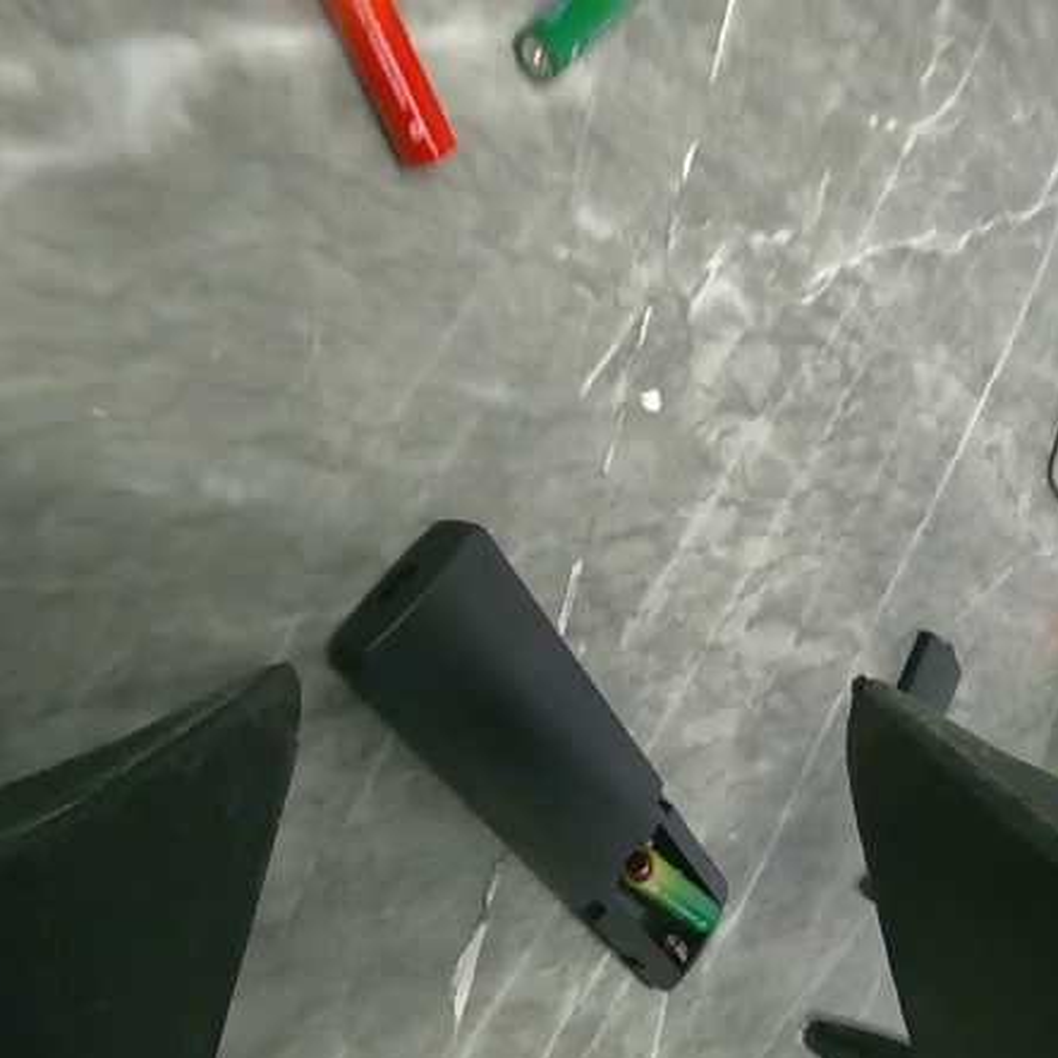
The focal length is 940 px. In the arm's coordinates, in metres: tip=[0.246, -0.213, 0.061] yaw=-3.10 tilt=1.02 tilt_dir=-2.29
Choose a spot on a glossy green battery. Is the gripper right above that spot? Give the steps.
Glossy green battery: pixel (554, 34)
Spot straight below the gripper: (431, 648)
Error right in the image ≈ 0.035 m
Error up in the image ≈ 0.112 m
Image right, in the arm's axes = (cos(yaw), sin(yaw)) = (cos(-3.10), sin(-3.10)) = (-0.999, -0.042)
Image up, in the arm's axes = (-sin(yaw), cos(yaw)) = (0.042, -0.999)
Move = error right · image right + error up · image up = 0.035 · (-0.999, -0.042) + 0.112 · (0.042, -0.999) = (-0.030, -0.113) m
Target = tip + move = (0.246, -0.213) + (-0.030, -0.113) = (0.216, -0.326) m
Length of the move = √((-0.030)² + (-0.113)²) = 0.117 m
Lined up (within 0.02 m)? 0.117 ≥ 0.02, so no
